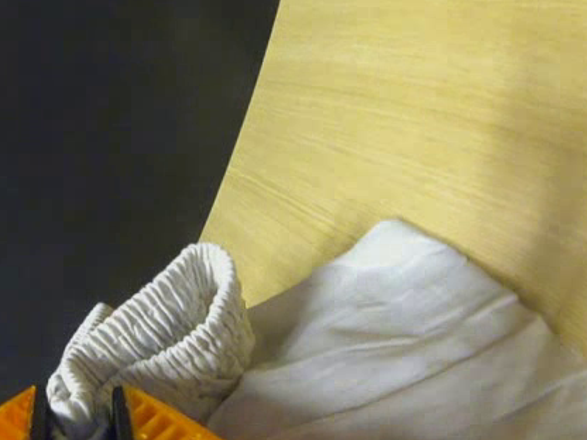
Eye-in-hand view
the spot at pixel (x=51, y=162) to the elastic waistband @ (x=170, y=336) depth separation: 8in.
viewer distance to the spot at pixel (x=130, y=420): 4in.
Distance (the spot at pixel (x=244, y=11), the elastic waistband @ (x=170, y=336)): 15in.
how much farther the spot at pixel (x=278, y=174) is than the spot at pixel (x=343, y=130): 2in.
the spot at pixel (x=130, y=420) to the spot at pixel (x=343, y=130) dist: 12in.
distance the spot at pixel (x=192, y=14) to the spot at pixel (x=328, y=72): 5in.
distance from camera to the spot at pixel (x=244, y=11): 17in.
